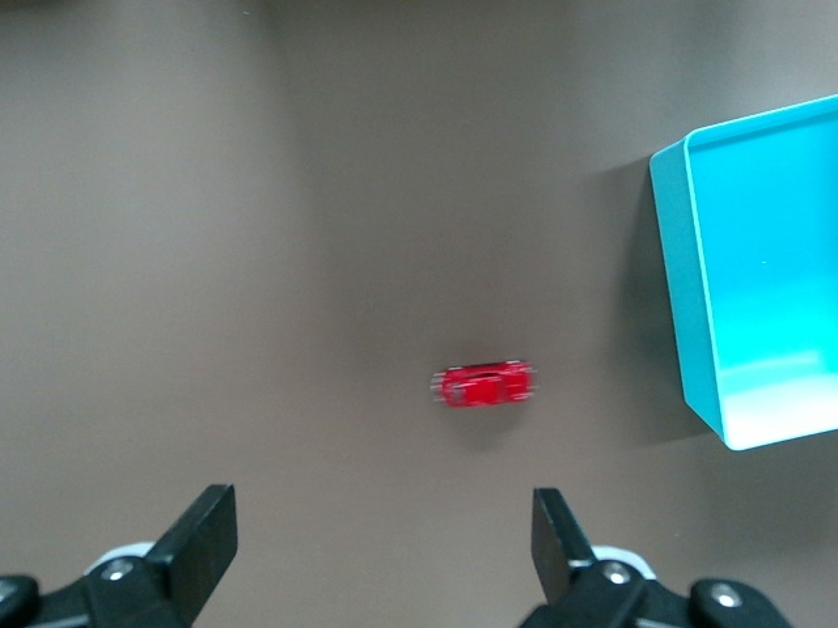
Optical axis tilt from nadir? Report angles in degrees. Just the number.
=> 10
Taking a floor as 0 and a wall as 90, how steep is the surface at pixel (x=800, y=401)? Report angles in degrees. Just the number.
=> 90
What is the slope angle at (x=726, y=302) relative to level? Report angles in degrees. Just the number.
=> 1
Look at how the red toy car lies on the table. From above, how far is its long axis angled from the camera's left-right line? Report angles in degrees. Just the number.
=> 6
